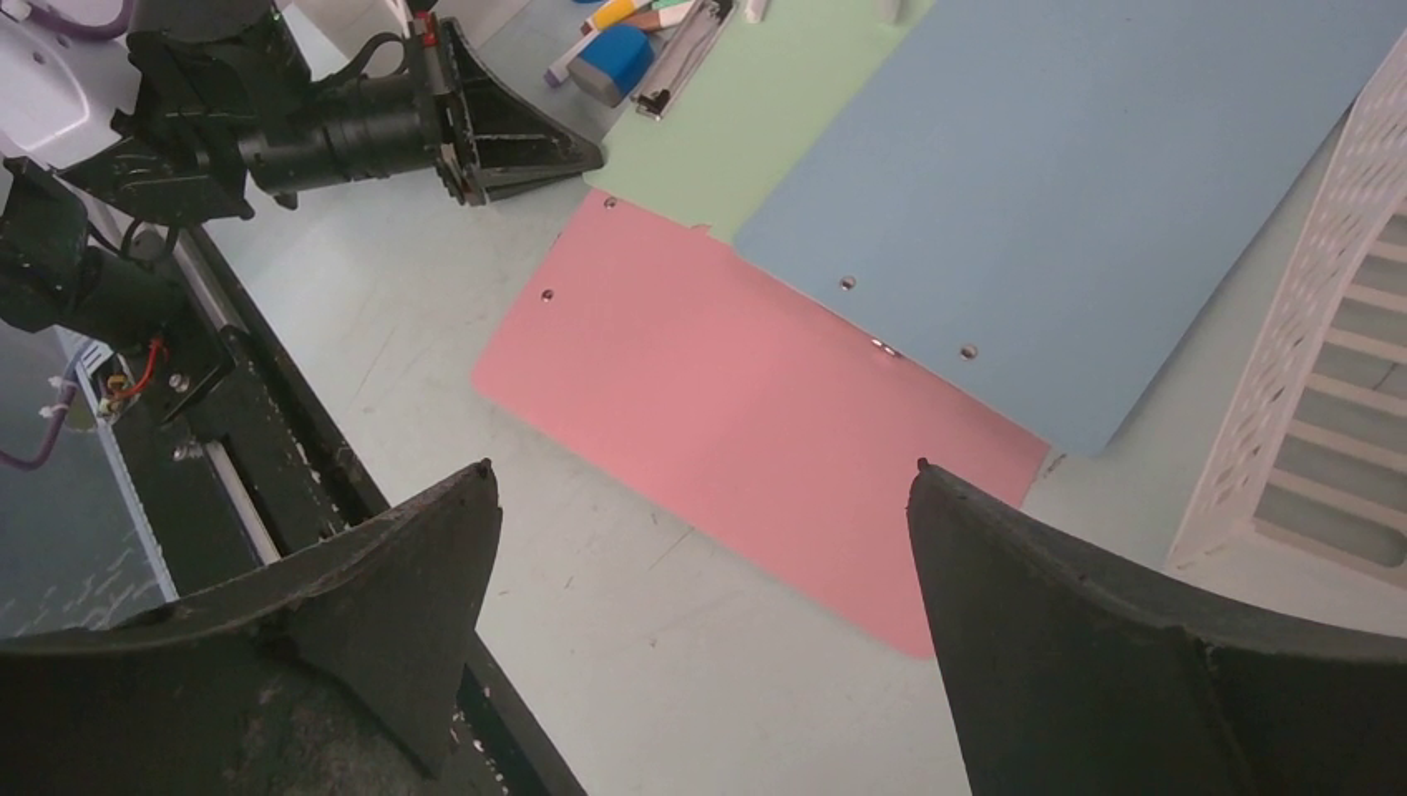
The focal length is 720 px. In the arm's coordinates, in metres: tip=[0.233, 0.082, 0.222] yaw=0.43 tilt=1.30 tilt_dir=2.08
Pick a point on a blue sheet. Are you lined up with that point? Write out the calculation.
Blue sheet: at (1037, 189)
Spot straight below the gripper: (838, 600)
Offset right in the picture ≈ 0.121 m
Offset up in the picture ≈ 0.202 m
Picture right, in the arm's axes = (cos(yaw), sin(yaw)) = (cos(0.43), sin(0.43)) = (0.909, 0.417)
Picture up, in the arm's axes = (-sin(yaw), cos(yaw)) = (-0.417, 0.909)
Move = offset right × picture right + offset up × picture up = 0.121 × (0.909, 0.417) + 0.202 × (-0.417, 0.909) = (0.026, 0.234) m
New position = tip + move = (0.233, 0.082) + (0.026, 0.234) = (0.259, 0.316) m
Length of the move = √(0.026² + 0.234²) = 0.235 m
Lined up (within 0.02 m)? 0.235 ≥ 0.02, so no
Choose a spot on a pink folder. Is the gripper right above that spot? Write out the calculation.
Pink folder: at (676, 365)
Spot straight below the gripper: (838, 600)
Offset right in the picture ≈ -0.080 m
Offset up in the picture ≈ 0.132 m
Picture right, in the arm's axes = (cos(yaw), sin(yaw)) = (cos(0.43), sin(0.43)) = (0.909, 0.417)
Picture up, in the arm's axes = (-sin(yaw), cos(yaw)) = (-0.417, 0.909)
Move = offset right × picture right + offset up × picture up = -0.080 × (0.909, 0.417) + 0.132 × (-0.417, 0.909) = (-0.128, 0.087) m
New position = tip + move = (0.233, 0.082) + (-0.128, 0.087) = (0.105, 0.169) m
Length of the move = √((-0.128)² + 0.087²) = 0.155 m
Lined up (within 0.02 m)? 0.155 ≥ 0.02, so no
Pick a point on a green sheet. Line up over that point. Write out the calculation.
Green sheet: at (696, 165)
Spot straight below the gripper: (838, 600)
Offset right in the picture ≈ -0.069 m
Offset up in the picture ≈ 0.272 m
Picture right, in the arm's axes = (cos(yaw), sin(yaw)) = (cos(0.43), sin(0.43)) = (0.909, 0.417)
Picture up, in the arm's axes = (-sin(yaw), cos(yaw)) = (-0.417, 0.909)
Move = offset right × picture right + offset up × picture up = -0.069 × (0.909, 0.417) + 0.272 × (-0.417, 0.909) = (-0.176, 0.218) m
New position = tip + move = (0.233, 0.082) + (-0.176, 0.218) = (0.057, 0.300) m
Length of the move = √((-0.176)² + 0.218²) = 0.280 m
Lined up before moving (within 0.02 m)? 0.280 ≥ 0.02, so no
